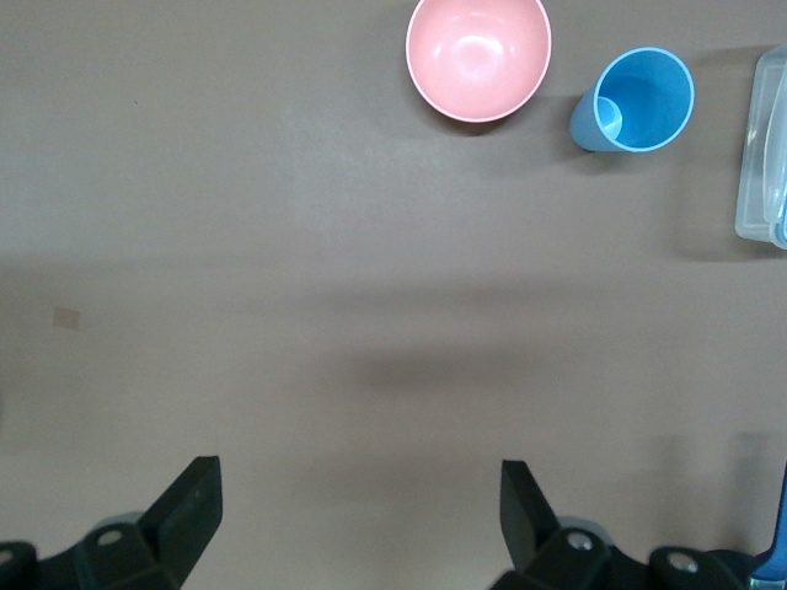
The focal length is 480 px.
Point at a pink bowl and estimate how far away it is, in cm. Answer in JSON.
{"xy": [476, 52], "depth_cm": 47.8}
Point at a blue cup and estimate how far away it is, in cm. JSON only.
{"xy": [637, 107], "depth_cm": 46.1}
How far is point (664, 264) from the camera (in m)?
0.523
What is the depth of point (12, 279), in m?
0.547
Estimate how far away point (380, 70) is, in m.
0.496
